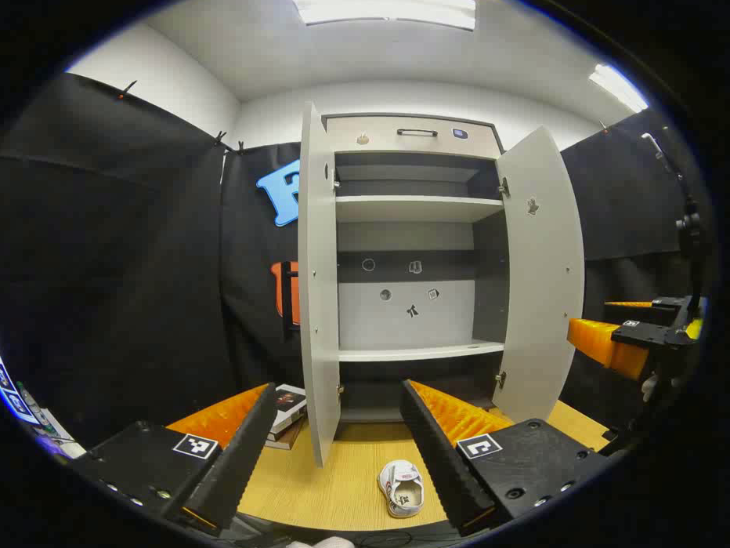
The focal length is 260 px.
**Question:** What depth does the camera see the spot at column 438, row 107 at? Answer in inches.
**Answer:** 51.9 inches

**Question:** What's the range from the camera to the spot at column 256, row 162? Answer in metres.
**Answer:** 0.995 metres

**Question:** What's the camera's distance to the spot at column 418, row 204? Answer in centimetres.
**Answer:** 60.1 centimetres

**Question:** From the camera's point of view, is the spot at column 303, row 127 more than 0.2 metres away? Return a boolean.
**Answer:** true

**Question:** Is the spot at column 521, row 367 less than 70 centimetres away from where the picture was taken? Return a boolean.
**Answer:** true

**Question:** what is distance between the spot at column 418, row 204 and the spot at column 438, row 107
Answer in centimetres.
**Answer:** 137.8 centimetres

